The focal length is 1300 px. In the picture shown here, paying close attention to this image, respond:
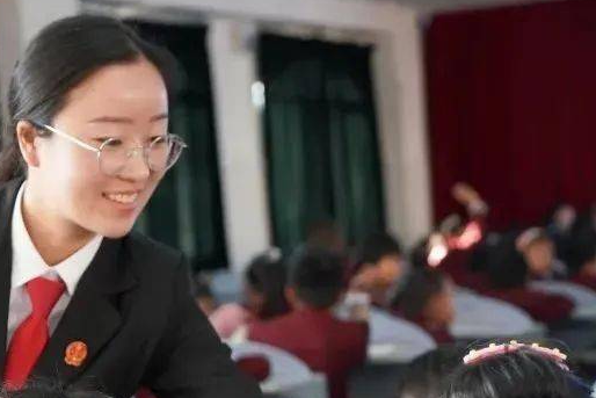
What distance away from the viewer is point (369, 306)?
5605 millimetres

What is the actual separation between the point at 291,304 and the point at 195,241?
3.59 meters

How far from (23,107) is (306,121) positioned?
8.82m

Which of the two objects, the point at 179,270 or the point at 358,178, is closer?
the point at 179,270

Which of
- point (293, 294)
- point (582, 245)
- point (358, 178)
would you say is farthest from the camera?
point (358, 178)

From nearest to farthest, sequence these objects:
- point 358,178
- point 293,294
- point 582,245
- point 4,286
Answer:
point 4,286
point 293,294
point 582,245
point 358,178

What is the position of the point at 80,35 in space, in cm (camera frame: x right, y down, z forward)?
(-27, -20, 159)

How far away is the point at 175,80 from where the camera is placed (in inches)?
68.0

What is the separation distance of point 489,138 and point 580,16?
1368mm

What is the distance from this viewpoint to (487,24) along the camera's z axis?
468 inches

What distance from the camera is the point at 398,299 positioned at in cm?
548

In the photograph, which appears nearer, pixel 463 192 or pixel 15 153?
pixel 15 153

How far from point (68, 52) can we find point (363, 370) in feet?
10.7

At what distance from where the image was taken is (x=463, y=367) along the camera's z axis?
1513mm

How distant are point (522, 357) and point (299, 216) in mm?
8673

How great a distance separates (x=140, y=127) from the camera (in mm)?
1589

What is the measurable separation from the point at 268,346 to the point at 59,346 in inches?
112

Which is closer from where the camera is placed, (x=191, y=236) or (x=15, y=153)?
(x=15, y=153)

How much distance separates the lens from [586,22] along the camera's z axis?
1148 centimetres

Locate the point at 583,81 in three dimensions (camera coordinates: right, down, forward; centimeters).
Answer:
(251, -103, 1161)

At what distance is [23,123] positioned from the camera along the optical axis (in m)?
1.62

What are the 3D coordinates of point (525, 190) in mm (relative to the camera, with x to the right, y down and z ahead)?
(2067, -72, 11939)

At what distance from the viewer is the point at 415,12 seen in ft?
38.8
